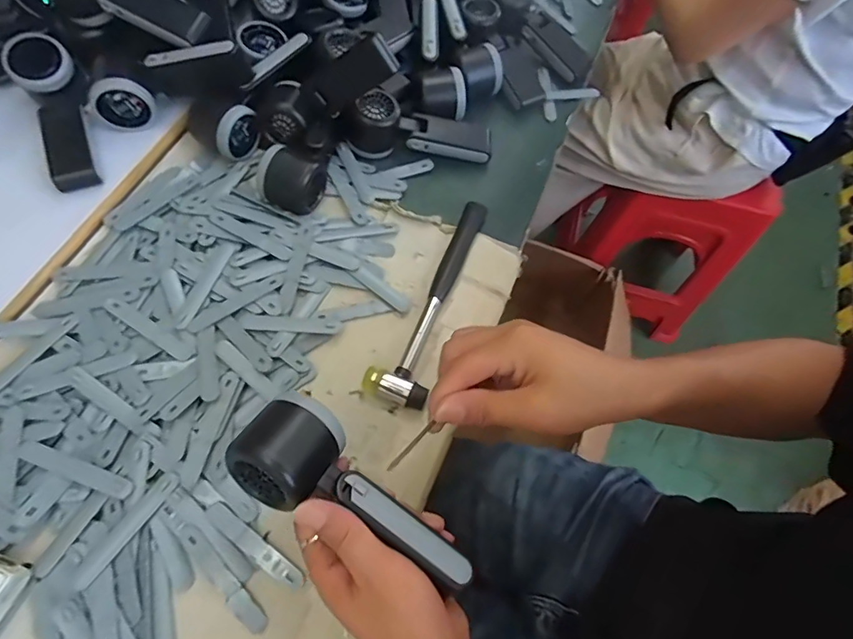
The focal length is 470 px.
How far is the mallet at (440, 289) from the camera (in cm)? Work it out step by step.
Edge pixels: (469, 202), (403, 406)
True span ~ 21.6 cm
Span in pixels = sqrt((469 - 403)**2 + (406 - 202)**2) = 214 px
Depth = focal length * true span / span in pixels = 470 * 21.6 / 214 = 47.4 cm
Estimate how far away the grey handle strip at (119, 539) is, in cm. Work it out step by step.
Edge pixels: (175, 474), (74, 586)
True span ~ 11.8 cm
Span in pixels = sqrt((175 - 74)**2 + (586 - 474)**2) = 151 px
Depth = focal length * true span / span in pixels = 470 * 11.8 / 151 = 36.7 cm
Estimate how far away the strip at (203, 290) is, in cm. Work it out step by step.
Edge pixels: (230, 242), (176, 326)
True span ~ 9.6 cm
Span in pixels = sqrt((230 - 176)**2 + (326 - 242)**2) = 100 px
Depth = focal length * true span / span in pixels = 470 * 9.6 / 100 = 45.1 cm
